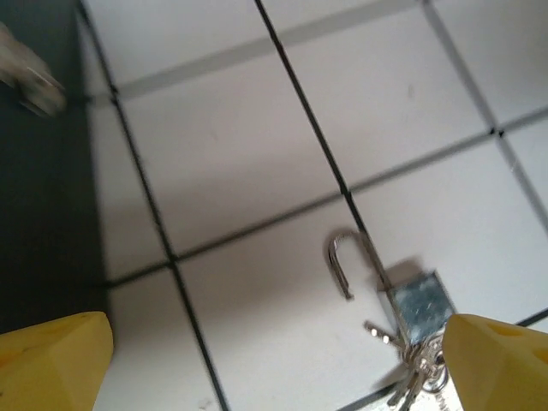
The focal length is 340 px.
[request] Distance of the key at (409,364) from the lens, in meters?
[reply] about 0.171 meters
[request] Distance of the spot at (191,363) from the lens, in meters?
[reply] about 0.166 meters
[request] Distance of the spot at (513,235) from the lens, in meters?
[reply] about 0.187 meters
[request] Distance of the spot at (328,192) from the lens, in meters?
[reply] about 0.187 meters
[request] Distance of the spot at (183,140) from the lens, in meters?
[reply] about 0.189 meters
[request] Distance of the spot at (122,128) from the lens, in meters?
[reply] about 0.188 meters
